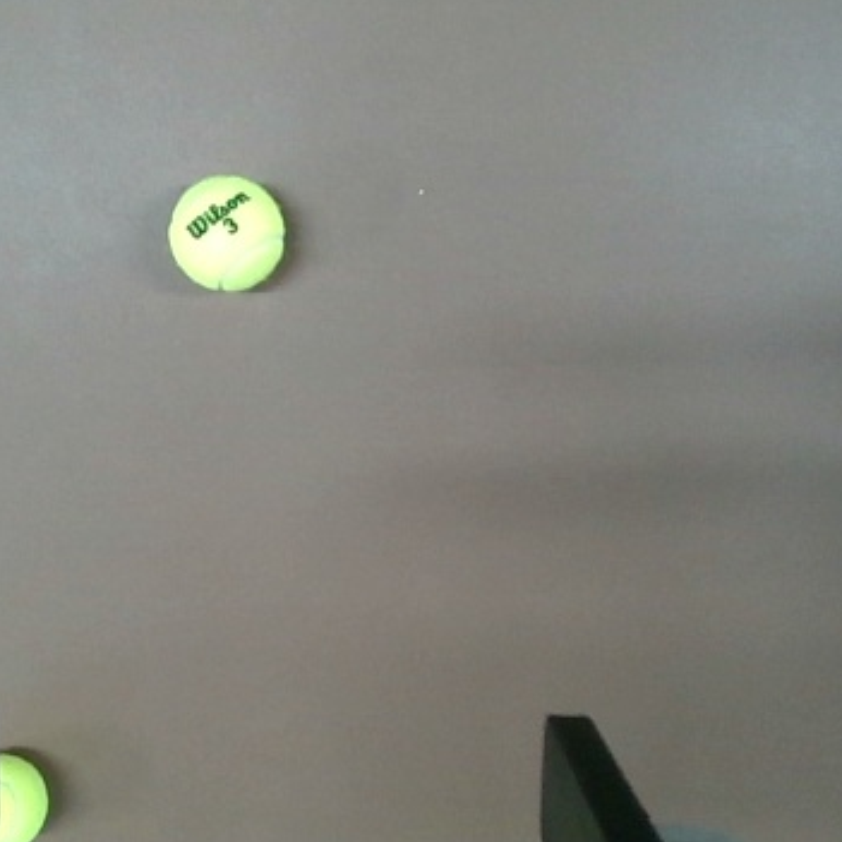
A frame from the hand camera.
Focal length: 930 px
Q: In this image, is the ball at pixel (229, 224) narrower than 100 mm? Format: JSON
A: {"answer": true}
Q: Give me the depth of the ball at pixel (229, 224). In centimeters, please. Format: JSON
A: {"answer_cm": 53.3}
